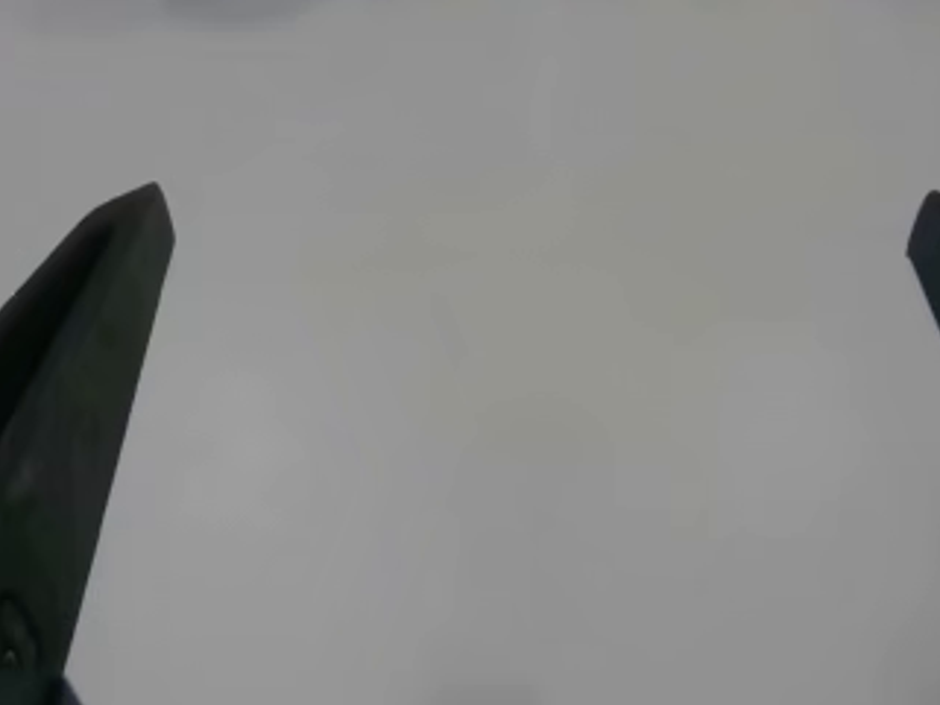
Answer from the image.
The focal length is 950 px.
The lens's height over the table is 22.6 cm.
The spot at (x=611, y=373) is 0.0 cm above the table.
